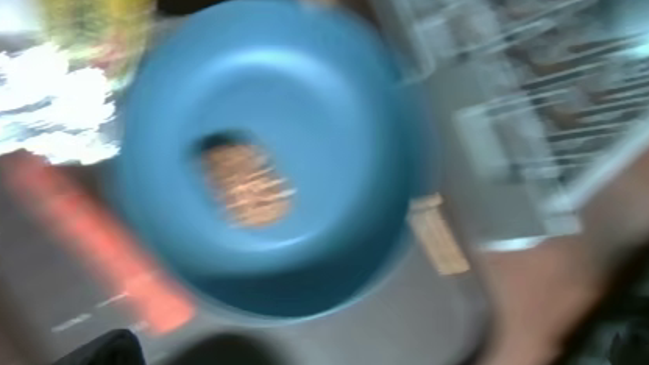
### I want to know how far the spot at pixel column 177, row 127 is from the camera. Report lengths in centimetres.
32.9 cm.

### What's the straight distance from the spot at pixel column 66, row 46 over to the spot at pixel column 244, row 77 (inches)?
4.2 in.

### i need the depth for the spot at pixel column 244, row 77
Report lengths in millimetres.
350 mm.

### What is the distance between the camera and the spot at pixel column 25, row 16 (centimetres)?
27.7 cm.

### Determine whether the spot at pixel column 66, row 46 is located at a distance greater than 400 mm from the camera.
No.

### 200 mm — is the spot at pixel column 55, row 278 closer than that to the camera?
No.

